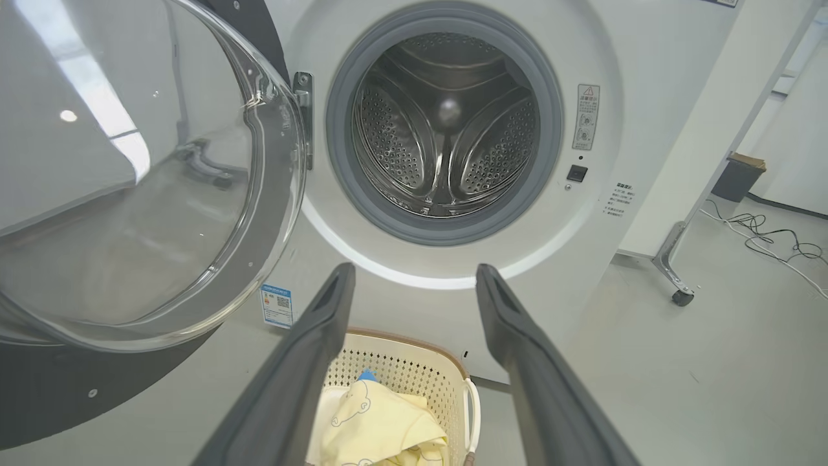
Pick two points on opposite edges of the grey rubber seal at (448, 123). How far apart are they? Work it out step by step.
Physical span: about 32.0 cm
Opposite edges: (326, 123), (561, 123)
Apparent span = 561 - 326 = 235 px
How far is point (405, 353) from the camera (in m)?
0.555
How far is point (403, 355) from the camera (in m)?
0.557
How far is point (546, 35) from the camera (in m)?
0.363
